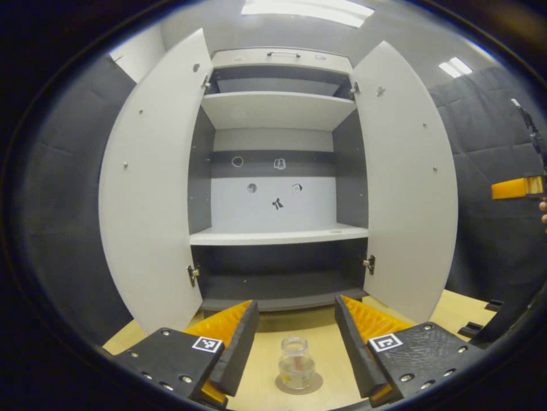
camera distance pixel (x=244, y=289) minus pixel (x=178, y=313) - 23.9 centimeters
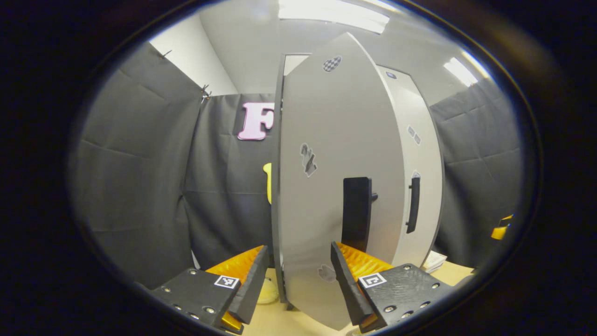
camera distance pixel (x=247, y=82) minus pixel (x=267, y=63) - 51.6 centimeters
